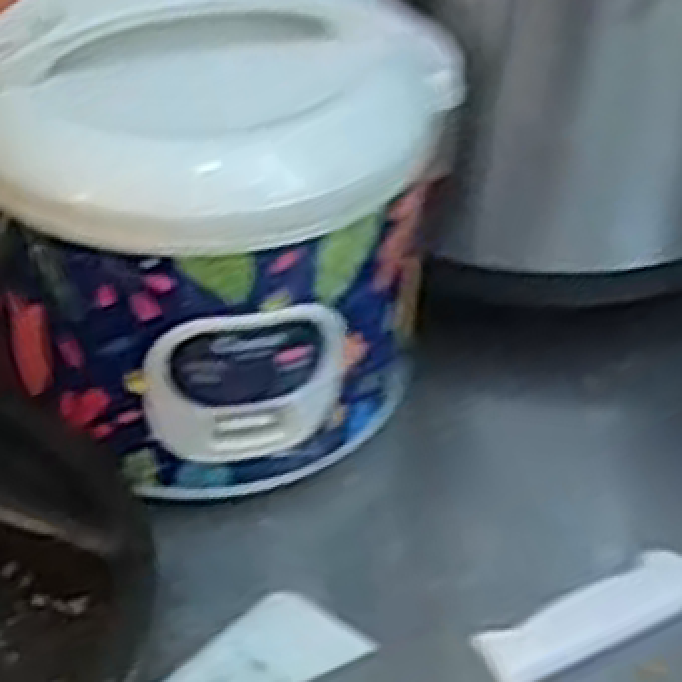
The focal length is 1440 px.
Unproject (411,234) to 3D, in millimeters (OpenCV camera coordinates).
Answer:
(36, -55, 752)

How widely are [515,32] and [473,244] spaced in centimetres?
14.0

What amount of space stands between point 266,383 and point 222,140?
5.02 inches

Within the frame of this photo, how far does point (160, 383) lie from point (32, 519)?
97 mm

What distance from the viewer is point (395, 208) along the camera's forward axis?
726 millimetres

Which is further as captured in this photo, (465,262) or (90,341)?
(465,262)

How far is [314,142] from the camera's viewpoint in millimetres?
746

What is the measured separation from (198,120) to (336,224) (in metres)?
0.102

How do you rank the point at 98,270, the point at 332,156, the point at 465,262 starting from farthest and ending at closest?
1. the point at 465,262
2. the point at 332,156
3. the point at 98,270

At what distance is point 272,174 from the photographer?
0.734 meters

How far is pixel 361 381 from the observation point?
2.541ft

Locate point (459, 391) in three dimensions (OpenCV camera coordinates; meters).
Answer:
(0.077, 0.033, 0.949)

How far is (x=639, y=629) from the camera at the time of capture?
2.442 feet

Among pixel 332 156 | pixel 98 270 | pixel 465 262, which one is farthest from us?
pixel 465 262

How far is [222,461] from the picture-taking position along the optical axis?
76.2cm

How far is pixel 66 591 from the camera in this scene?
684 mm

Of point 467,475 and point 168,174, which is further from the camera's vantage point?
point 467,475

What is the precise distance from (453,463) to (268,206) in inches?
11.71

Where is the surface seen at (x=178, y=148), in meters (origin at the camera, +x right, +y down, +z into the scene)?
(-0.083, -0.099, 0.734)

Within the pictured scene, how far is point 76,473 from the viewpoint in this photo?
0.712 meters

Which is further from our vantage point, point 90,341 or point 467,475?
point 467,475

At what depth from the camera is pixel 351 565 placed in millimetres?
856

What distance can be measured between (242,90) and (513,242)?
26.2 centimetres
